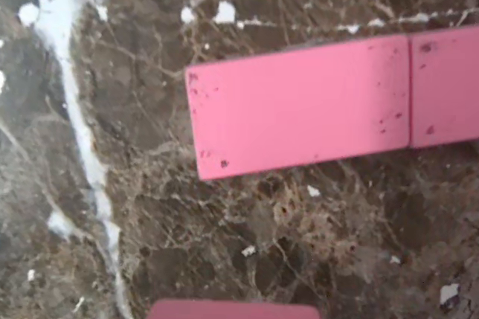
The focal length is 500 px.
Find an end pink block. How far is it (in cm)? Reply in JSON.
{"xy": [303, 106], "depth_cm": 13.6}
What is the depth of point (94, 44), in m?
0.14
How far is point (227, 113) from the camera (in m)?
0.13
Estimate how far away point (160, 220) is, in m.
0.16
